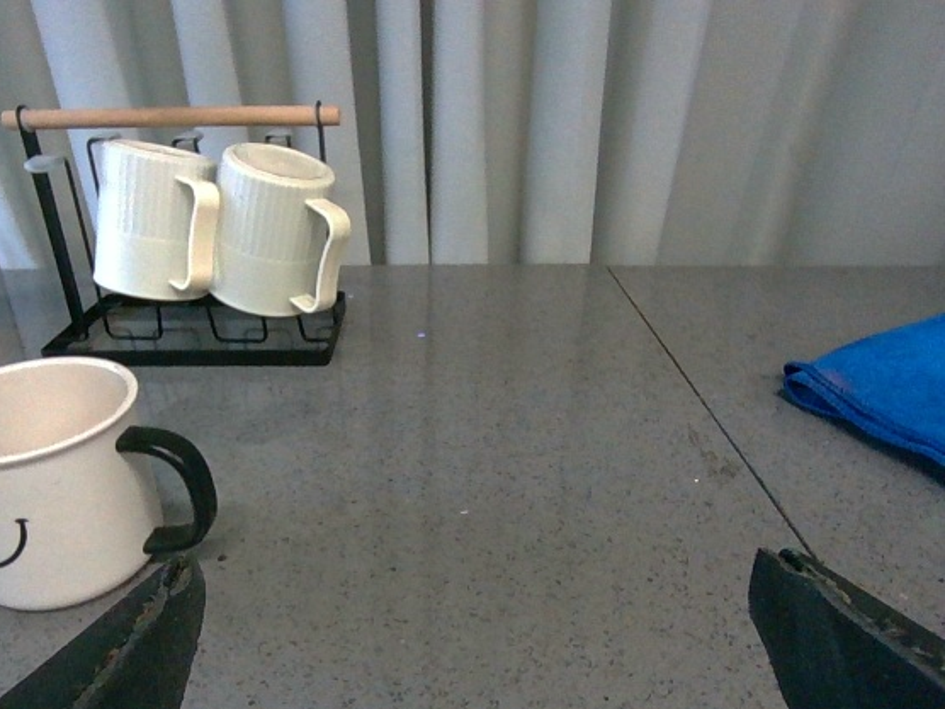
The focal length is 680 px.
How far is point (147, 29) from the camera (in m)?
0.65
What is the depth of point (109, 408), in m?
0.32
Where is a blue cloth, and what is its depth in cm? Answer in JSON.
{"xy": [877, 390], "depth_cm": 42.6}
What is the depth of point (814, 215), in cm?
72.2
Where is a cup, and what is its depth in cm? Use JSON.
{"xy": [29, 487], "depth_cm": 26.4}
